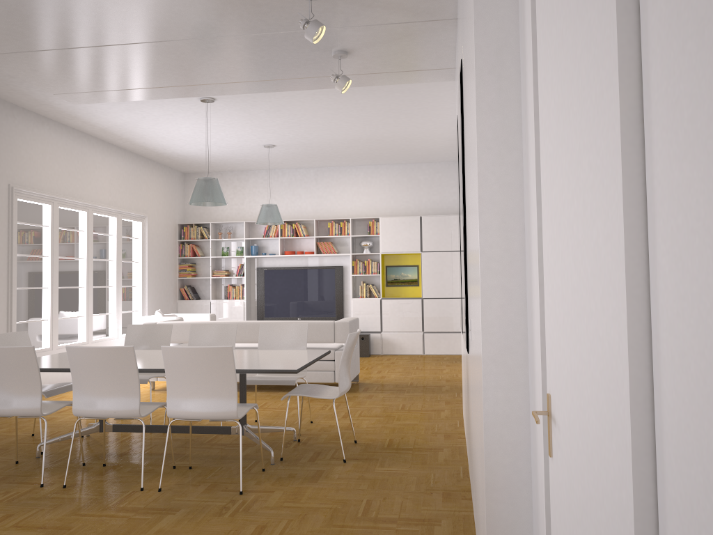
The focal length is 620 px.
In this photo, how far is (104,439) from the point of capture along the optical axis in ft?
14.7

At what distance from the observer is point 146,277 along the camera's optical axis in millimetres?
10466

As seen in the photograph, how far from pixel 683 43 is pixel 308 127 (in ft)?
26.9

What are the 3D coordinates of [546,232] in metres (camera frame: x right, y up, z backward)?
(0.49, 0.06, -1.60)

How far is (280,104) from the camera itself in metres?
7.58

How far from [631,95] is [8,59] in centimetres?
593

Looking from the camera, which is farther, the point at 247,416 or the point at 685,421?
the point at 247,416

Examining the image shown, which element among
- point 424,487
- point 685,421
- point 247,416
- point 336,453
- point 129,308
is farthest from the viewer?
point 129,308

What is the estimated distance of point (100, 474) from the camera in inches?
170

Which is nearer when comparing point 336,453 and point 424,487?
point 424,487

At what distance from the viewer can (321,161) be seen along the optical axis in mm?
11209

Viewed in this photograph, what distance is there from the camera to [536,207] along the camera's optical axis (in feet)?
5.62

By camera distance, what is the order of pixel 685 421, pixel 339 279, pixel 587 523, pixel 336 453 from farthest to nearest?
1. pixel 339 279
2. pixel 336 453
3. pixel 587 523
4. pixel 685 421

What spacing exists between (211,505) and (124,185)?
7301mm

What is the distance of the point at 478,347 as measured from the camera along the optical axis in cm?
251

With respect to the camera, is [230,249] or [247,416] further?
[230,249]

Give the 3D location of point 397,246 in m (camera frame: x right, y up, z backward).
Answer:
(0.73, 0.15, -11.09)

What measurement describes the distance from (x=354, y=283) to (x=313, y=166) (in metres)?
2.34

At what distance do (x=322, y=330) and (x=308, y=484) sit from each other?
133 inches

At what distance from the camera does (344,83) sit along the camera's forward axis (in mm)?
5330

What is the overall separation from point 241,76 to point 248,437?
3.39 meters

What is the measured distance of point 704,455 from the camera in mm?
684

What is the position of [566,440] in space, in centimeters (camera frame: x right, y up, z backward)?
(47, -42, -138)
